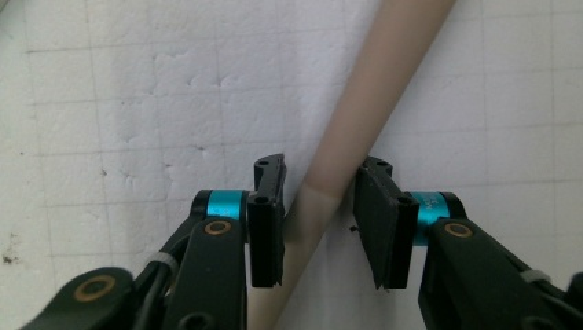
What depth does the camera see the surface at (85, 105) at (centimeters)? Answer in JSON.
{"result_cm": 11}

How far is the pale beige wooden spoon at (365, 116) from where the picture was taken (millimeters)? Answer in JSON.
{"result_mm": 81}

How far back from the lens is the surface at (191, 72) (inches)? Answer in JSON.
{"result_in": 4}

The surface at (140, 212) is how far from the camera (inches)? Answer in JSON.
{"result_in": 5}

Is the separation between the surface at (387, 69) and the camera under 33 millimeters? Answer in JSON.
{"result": false}

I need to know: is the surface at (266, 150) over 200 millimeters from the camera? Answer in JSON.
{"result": false}

